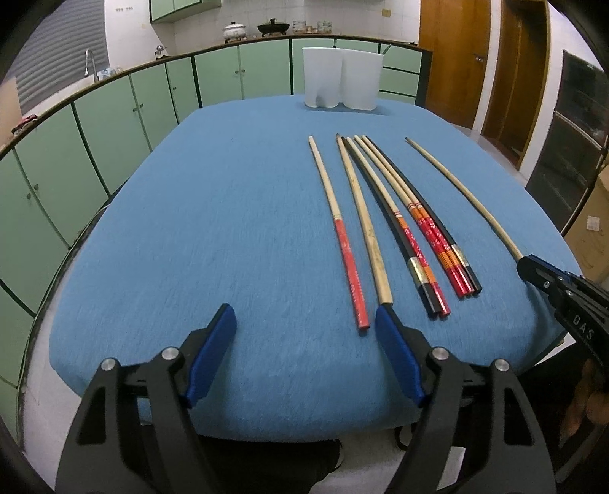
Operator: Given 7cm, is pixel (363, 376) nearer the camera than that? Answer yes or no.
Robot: No
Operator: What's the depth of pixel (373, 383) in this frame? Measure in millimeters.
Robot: 97
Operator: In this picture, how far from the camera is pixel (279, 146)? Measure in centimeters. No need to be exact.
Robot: 26
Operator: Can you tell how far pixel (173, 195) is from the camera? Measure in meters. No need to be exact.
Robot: 0.20
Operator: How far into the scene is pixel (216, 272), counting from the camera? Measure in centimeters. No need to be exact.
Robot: 14
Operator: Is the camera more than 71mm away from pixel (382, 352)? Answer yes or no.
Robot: Yes
